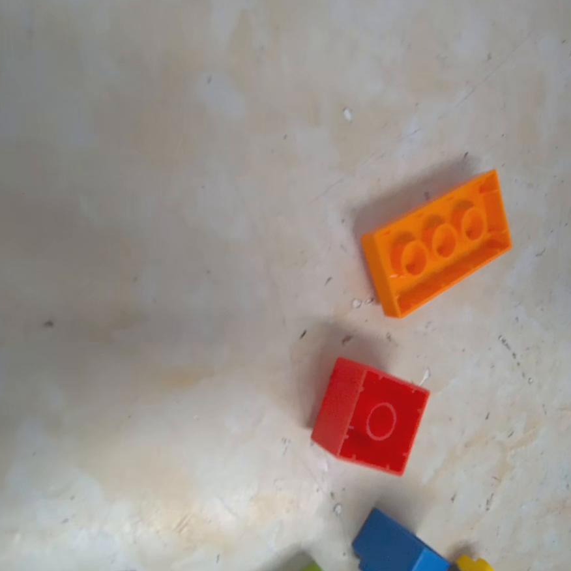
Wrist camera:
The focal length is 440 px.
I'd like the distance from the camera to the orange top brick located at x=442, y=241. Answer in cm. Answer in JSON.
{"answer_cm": 17.2}
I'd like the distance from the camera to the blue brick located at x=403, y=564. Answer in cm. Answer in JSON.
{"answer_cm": 16.2}
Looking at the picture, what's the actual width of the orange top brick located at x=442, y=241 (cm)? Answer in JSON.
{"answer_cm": 3.1}
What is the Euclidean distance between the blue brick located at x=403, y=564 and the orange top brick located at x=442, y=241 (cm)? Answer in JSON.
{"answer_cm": 11.6}
